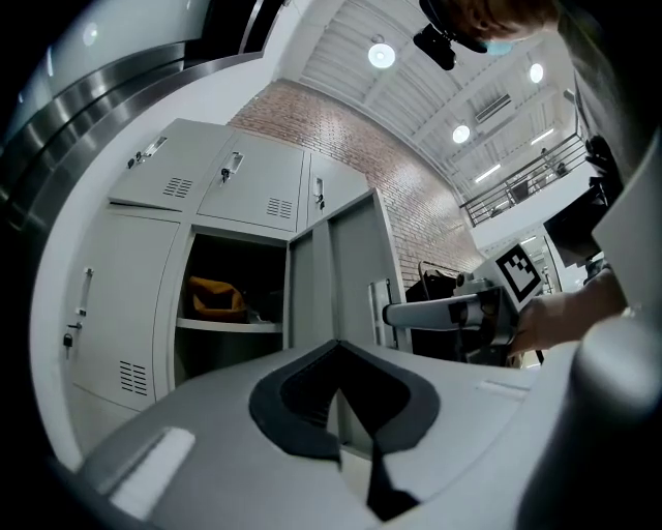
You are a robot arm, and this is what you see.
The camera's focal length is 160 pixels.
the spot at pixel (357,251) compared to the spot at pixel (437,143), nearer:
spot at pixel (357,251)
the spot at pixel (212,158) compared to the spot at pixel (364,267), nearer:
spot at pixel (364,267)
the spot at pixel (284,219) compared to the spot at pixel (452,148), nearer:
spot at pixel (284,219)
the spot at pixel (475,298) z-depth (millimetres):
125
